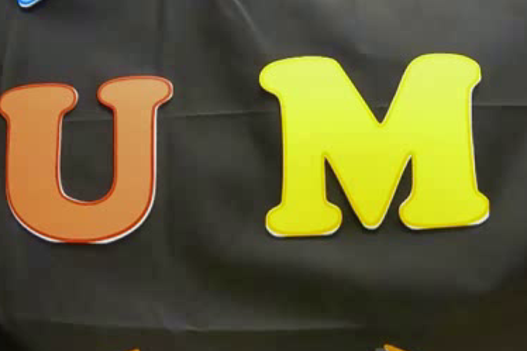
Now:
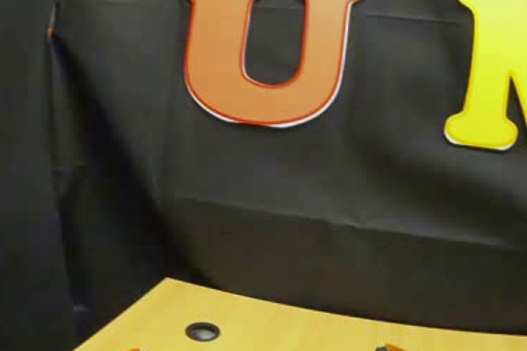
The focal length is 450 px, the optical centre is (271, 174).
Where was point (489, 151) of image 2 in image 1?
[316, 237]
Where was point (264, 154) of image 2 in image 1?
[93, 270]
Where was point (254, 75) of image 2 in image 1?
[71, 193]
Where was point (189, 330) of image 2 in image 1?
out of view
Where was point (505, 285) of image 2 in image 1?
out of view
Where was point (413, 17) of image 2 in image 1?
[220, 112]
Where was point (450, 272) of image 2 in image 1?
out of view
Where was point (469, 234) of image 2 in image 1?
[313, 321]
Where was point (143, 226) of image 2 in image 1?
out of view
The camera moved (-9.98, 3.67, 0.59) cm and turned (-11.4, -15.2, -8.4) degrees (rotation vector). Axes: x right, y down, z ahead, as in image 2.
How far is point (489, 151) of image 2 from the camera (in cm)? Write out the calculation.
Match in image 1: (316, 237)
Lens distortion: too large to triangulate
Estimated depth ≈ 63.5 cm
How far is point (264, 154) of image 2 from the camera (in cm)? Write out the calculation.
Match in image 1: (93, 270)
Lens distortion: too large to triangulate
Estimated depth ≈ 72.5 cm
